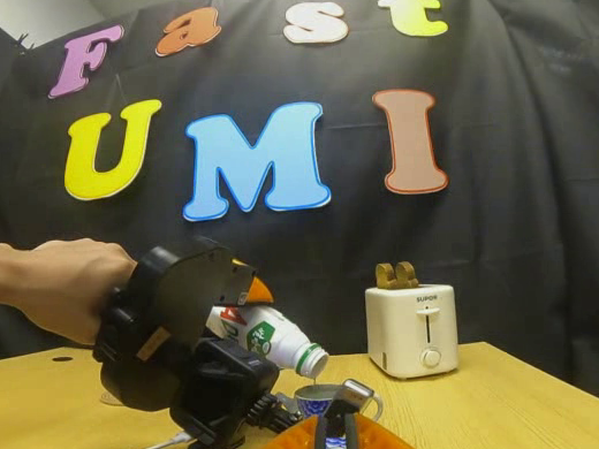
> So how far away from us is pixel [396, 90] in this picture (inches)? Tell me briefly.
From the lens, pixel [396, 90] is about 34.6 in away.
> i need the depth for pixel [55, 363]
I need it in inches. Tell me briefly.
Looking through the camera, pixel [55, 363] is about 28.3 in away.
> Quick check: how far is pixel [309, 188] from pixel [215, 108] (inches)? Tell me briefly.
From pixel [309, 188] to pixel [215, 108] it is 14.8 in.
> Quick check: how far is pixel [123, 90] from pixel [286, 227] (inches)? Tell me briefly.
Straight-line distance, pixel [123, 90] to pixel [286, 227]: 29.6 in.
> Range to pixel [286, 227] (inches)? Tell me briefly.
From the lens, pixel [286, 227] is about 32.9 in away.
> Tell me how far into the scene pixel [215, 108] sits, measured from the camera. I need it in inches. Tell me briefly.
By my estimate, pixel [215, 108] is 36.9 in from the camera.
